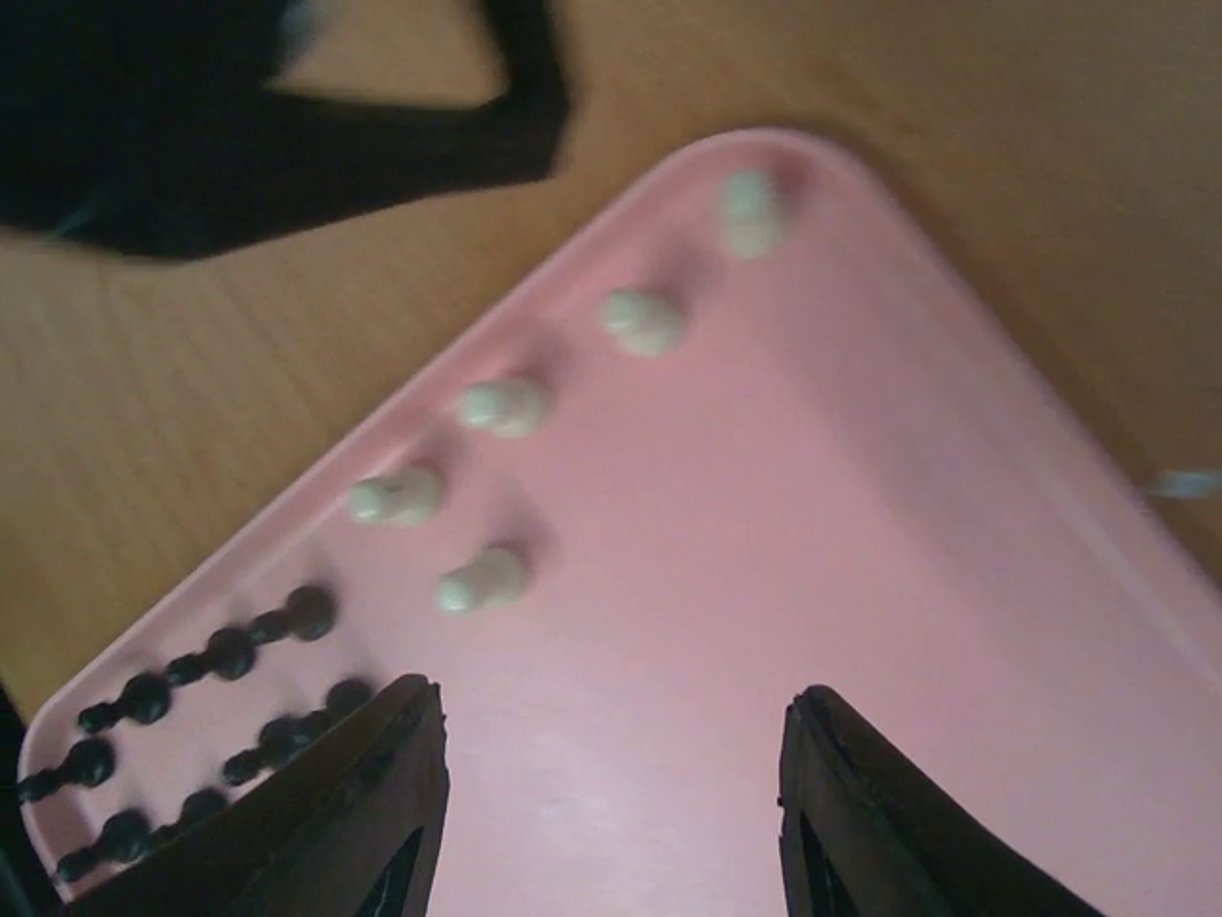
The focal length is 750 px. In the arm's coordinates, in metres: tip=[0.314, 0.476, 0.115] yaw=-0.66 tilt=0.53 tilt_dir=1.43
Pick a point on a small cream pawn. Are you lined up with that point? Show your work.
Small cream pawn: at (493, 577)
Going straight down, the gripper lands at: (726, 597)
Offset right in the picture ≈ -0.056 m
Offset up in the picture ≈ 0.004 m
Picture right, in the arm's axes = (cos(yaw), sin(yaw)) = (cos(-0.66), sin(-0.66)) = (0.790, -0.613)
Picture up, in the arm's axes = (-sin(yaw), cos(yaw)) = (0.613, 0.790)
Move = offset right × picture right + offset up × picture up = -0.056 × (0.790, -0.613) + 0.004 × (0.613, 0.790) = (-0.042, 0.037) m
Target = tip + move = (0.314, 0.476) + (-0.042, 0.037) = (0.272, 0.513) m
Distance to move = √((-0.042)² + 0.037²) = 0.056 m
Lined up (within 0.02 m)? 0.056 ≥ 0.02, so no
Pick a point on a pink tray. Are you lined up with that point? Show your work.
Pink tray: at (842, 491)
Going straight down, the gripper lands at: (726, 597)
Offset right in the picture ≈ 0.027 m
Offset up in the picture ≈ 0.027 m
Picture right, in the arm's axes = (cos(yaw), sin(yaw)) = (cos(-0.66), sin(-0.66)) = (0.790, -0.613)
Picture up, in the arm's axes = (-sin(yaw), cos(yaw)) = (0.613, 0.790)
Move = offset right × picture right + offset up × picture up = 0.027 × (0.790, -0.613) + 0.027 × (0.613, 0.790) = (0.038, 0.005) m
Target = tip + move = (0.314, 0.476) + (0.038, 0.005) = (0.352, 0.481) m
Distance to move = √(0.038² + 0.005²) = 0.038 m
Lined up (within 0.02 m)? 0.038 ≥ 0.02, so no
